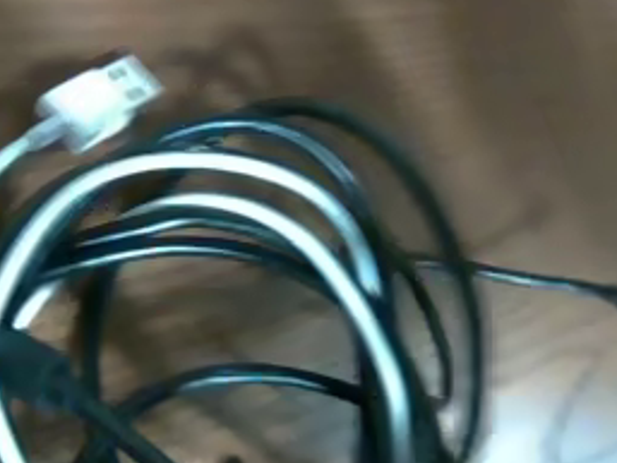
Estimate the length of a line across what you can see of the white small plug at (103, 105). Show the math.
True size ~ 1.5 cm
Endpoints: (85, 73), (119, 134)
Size in pixels = sqrt((119 - 85)**2 + (134 - 73)**2) = 70 px
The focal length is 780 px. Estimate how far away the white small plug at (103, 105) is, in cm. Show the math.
Depth = focal length * true size / size in pixels = 780 * 1.5 / 70 = 16.7 cm
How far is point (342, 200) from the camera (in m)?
0.202
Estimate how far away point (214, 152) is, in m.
0.181
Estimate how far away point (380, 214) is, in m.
0.246
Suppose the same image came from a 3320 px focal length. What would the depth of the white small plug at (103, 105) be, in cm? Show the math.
Depth = focal length * true size / size in pixels = 3320 * 1.5 / 70 = 71.1 cm
